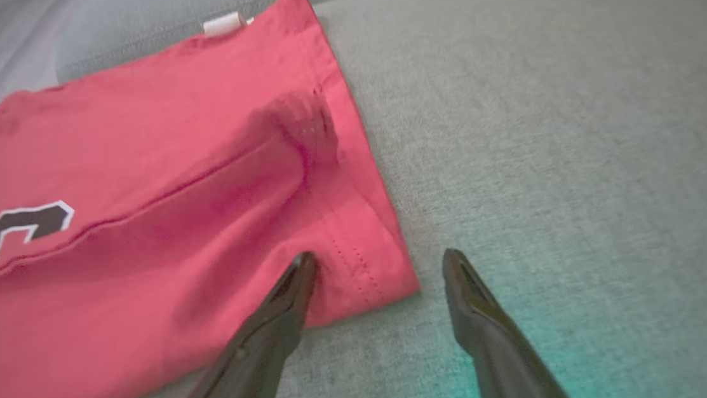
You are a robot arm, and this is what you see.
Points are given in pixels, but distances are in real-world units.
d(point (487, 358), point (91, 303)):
14 cm.
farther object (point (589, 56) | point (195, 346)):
Point (589, 56).
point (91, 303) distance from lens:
11 cm.
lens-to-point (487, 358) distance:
7 cm.
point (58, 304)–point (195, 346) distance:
7 cm.
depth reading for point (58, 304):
12 cm.
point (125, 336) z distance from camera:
10 cm.
